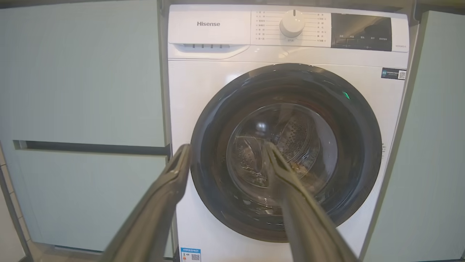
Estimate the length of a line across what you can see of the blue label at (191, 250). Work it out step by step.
Actual span ≈ 6.3 cm
Opposite edges: (180, 249), (200, 251)
Span in the image = √((200 - 180)² + (251 - 249)²) = 20 px
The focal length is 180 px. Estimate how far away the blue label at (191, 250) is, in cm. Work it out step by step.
Depth = focal length · actual span / span in the image = 180 · 6.3 / 20 = 56.7 cm
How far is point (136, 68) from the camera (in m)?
0.439
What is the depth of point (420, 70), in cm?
43.3
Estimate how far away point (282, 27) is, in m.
0.413
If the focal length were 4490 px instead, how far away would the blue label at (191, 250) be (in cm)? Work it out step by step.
Depth = focal length · actual span / span in the image = 4490 · 6.3 / 20 = 1414.3 cm
